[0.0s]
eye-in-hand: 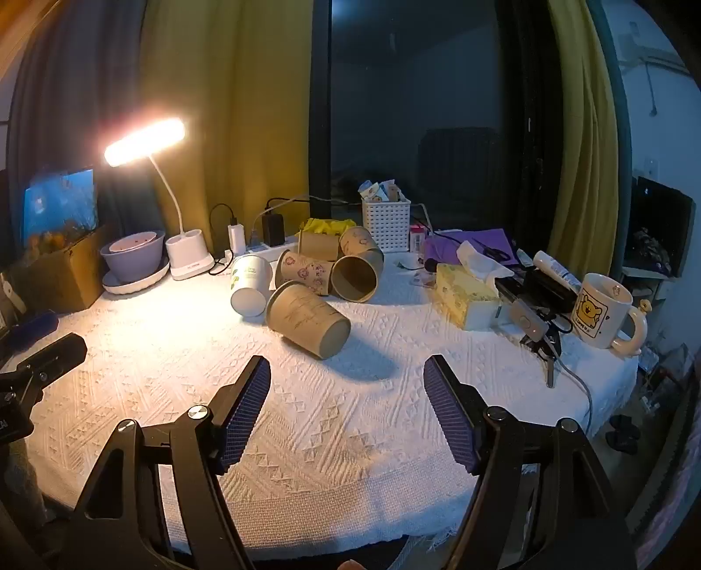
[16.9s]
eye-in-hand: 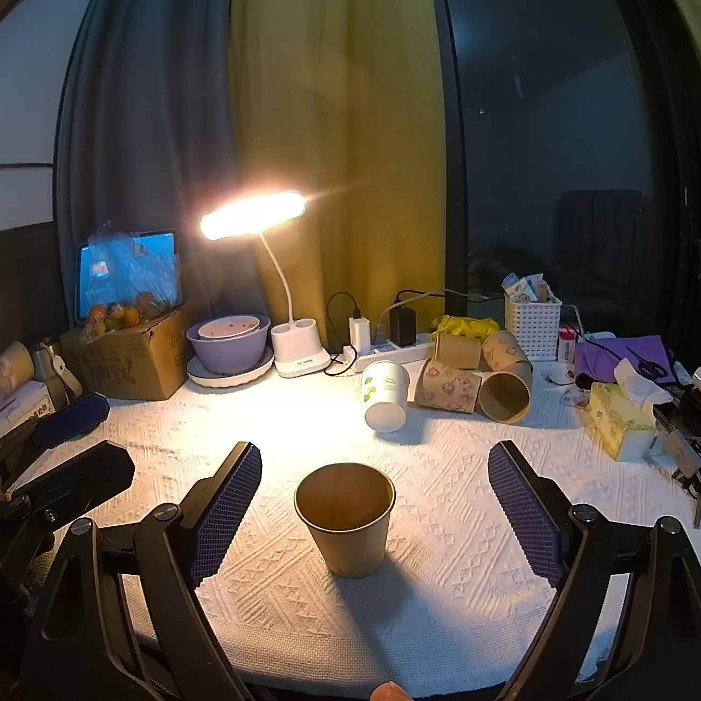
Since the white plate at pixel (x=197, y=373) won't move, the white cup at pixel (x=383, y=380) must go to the left in the image to meet it.
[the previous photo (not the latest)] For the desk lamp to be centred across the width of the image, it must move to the right.
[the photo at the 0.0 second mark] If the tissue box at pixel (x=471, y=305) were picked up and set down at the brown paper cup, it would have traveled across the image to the left.
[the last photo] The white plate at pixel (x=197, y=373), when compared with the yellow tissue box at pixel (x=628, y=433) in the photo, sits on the left.
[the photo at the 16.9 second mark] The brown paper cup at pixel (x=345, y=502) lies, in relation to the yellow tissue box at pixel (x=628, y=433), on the left side of it in the image.
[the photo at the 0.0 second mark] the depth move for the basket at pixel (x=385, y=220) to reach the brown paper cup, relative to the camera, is closer
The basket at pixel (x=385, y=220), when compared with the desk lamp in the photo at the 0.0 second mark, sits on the right.
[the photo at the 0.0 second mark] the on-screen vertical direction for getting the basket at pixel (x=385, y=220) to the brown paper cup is down
